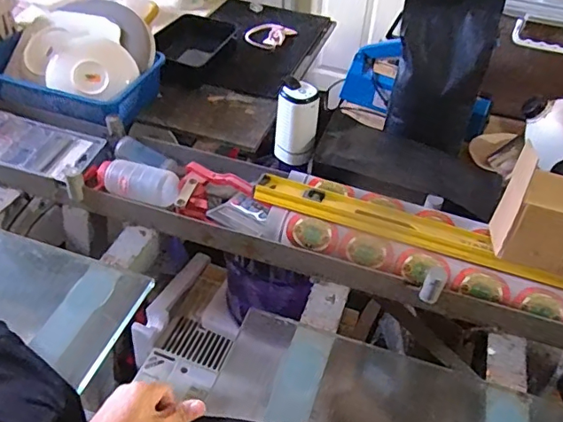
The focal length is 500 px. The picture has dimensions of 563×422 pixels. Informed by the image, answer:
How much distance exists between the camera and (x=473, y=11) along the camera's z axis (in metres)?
0.777

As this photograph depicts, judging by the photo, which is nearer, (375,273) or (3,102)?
(375,273)

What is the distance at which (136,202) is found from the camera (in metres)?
0.786

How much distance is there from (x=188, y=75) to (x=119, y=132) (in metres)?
0.328

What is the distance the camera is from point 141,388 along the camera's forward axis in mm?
530

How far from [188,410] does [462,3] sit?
708mm

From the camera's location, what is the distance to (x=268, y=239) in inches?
28.96

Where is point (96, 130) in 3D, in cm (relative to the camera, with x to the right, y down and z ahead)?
(-33.2, -14.4, 89.9)

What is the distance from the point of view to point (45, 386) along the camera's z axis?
56.8 centimetres

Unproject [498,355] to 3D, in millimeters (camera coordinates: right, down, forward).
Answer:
(282, 188, 641)

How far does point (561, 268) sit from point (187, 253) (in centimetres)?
89.9

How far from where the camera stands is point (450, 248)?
2.277 feet

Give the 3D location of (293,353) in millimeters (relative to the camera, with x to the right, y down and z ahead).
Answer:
(15, 179, 625)

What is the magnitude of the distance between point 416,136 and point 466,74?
0.135 metres

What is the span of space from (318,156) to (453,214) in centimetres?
22.6

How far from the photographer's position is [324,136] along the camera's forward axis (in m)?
0.839

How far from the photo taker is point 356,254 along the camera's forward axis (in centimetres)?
70.4

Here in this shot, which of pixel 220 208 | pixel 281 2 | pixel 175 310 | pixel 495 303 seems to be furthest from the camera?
pixel 281 2

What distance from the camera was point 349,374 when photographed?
0.988 metres

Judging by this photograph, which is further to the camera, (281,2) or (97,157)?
(281,2)

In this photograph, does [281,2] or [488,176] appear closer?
[488,176]

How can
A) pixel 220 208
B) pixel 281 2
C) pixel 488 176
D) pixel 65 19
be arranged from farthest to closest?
pixel 281 2 > pixel 65 19 > pixel 488 176 > pixel 220 208

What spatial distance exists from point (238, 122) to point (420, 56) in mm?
375
